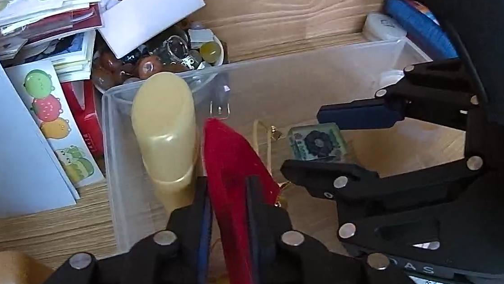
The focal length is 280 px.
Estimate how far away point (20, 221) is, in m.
0.159
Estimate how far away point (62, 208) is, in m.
0.173
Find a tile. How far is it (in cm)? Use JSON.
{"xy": [316, 143], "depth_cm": 16.7}
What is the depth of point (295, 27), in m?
0.324
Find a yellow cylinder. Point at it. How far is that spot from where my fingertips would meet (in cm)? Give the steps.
Where the fingertips would meet: at (230, 187), depth ≈ 13.1 cm
Yellow cylinder: at (164, 133), depth ≈ 9.7 cm
Ahead = object depth − fingertip depth = 9.7 − 13.1 = -3.4 cm
Right of the fingertips ≈ -2.3 cm
Down from the fingertips ≈ -2.8 cm
Distance = √(ahead² + right² + down²) = √((-3.4)² + (-2.3)² + (-2.8)²) = 5.0 cm
